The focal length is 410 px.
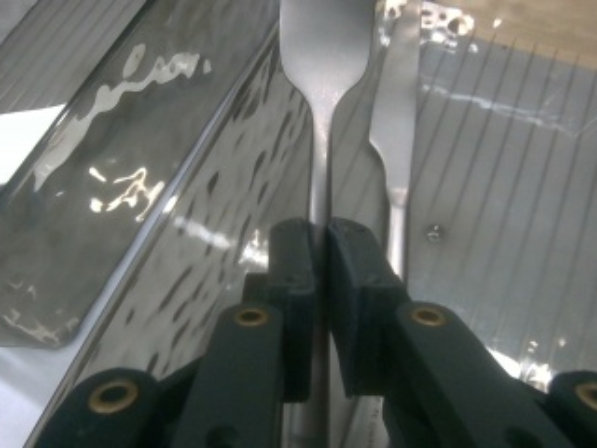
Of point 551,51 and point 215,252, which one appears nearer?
point 215,252

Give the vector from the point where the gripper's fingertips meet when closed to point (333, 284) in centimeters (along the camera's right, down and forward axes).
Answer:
(0.3, 0.6, -2.5)

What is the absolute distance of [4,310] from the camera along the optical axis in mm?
133

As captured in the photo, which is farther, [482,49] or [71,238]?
[482,49]

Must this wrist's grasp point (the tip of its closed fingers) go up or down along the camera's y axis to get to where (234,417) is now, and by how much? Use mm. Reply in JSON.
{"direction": "down", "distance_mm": 17}

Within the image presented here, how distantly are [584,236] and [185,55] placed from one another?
18.6cm

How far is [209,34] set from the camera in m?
0.177

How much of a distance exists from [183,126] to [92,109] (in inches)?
2.20

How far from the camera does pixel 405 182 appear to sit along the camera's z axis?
18.8 centimetres

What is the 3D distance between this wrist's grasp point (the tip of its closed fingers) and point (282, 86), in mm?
73

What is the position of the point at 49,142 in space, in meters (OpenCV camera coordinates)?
(-0.078, -0.025, 0.123)

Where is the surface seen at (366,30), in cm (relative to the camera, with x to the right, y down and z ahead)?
(1.5, -4.3, 9.0)

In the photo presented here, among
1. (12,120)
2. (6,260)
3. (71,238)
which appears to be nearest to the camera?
(6,260)

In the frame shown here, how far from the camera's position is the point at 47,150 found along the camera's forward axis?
0.123 meters

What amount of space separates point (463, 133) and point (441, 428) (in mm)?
172

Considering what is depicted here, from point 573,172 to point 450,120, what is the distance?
0.192ft

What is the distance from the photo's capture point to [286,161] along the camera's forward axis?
193mm

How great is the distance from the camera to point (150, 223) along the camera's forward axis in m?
0.193

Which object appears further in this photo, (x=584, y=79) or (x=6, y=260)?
(x=584, y=79)

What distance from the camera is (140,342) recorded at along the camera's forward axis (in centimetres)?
12.2

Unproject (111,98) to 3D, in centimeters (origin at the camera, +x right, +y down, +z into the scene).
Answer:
(-6.6, -4.4, 13.9)

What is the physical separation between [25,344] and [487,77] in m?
0.240

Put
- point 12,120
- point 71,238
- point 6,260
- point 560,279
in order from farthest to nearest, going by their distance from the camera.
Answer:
point 12,120 > point 560,279 > point 71,238 > point 6,260

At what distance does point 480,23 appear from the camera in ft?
0.707

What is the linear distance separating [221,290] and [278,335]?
0.113 metres

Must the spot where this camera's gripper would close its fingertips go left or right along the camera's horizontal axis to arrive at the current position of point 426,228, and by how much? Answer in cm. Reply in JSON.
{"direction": "right", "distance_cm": 5.2}

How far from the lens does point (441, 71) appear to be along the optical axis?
0.209 m
